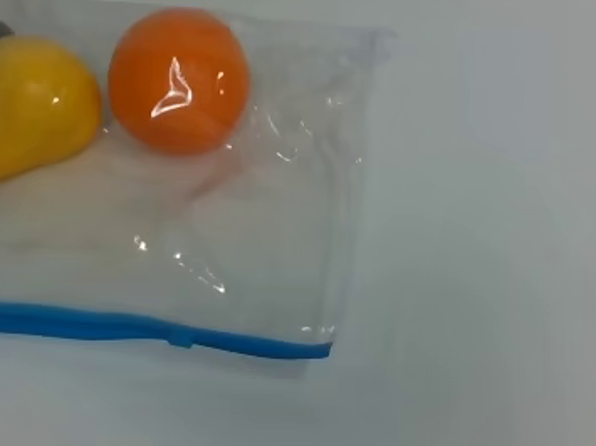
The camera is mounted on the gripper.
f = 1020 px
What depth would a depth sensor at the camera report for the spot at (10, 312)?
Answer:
Seen from the camera, the spot at (10, 312) lies at a depth of 47.6 centimeters.
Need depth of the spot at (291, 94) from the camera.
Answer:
From where the picture was taken, the spot at (291, 94) is about 59.4 centimeters away.
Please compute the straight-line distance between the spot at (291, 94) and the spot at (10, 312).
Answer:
The vector from the spot at (291, 94) to the spot at (10, 312) has a length of 21.2 centimeters.
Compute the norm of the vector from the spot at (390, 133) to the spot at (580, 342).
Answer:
Taking depth into account, the spot at (390, 133) and the spot at (580, 342) are 16.1 centimeters apart.
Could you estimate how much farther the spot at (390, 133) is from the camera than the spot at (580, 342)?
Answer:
Taking the spot at (580, 342) as the reference, the spot at (390, 133) is farther away by 9.9 centimeters.
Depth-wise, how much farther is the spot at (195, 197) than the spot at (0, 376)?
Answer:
The depth of the spot at (195, 197) exceeds that of the spot at (0, 376) by 7.7 centimeters.
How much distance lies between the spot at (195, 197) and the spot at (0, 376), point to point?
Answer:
The distance from the spot at (195, 197) to the spot at (0, 376) is 14.0 centimeters.
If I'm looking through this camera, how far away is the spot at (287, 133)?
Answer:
Along the camera's viewing axis, the spot at (287, 133) is 57.1 centimeters out.
